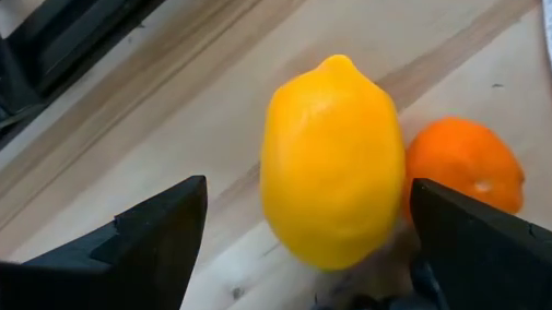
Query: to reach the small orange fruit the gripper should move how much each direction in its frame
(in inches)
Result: Right: 1.9 inches, up: 0.3 inches, forward: 0.4 inches
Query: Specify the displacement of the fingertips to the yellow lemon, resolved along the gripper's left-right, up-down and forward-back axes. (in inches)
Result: Right: 0.2 inches, up: 0.5 inches, back: 0.1 inches
